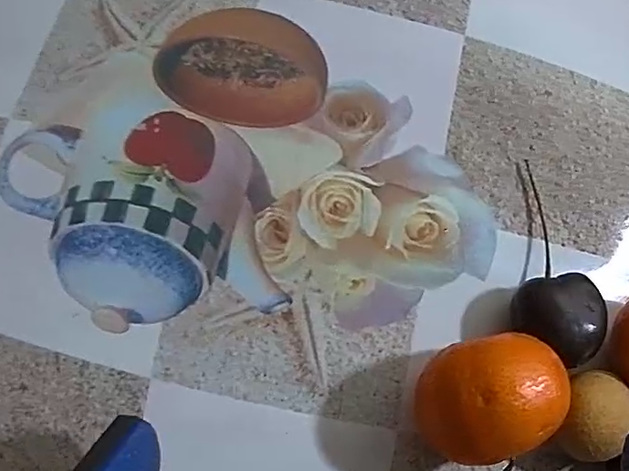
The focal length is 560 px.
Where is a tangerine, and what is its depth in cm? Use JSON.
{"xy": [491, 397], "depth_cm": 11.8}
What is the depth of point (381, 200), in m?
0.158
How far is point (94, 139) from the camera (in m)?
0.144
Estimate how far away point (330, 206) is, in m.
0.154
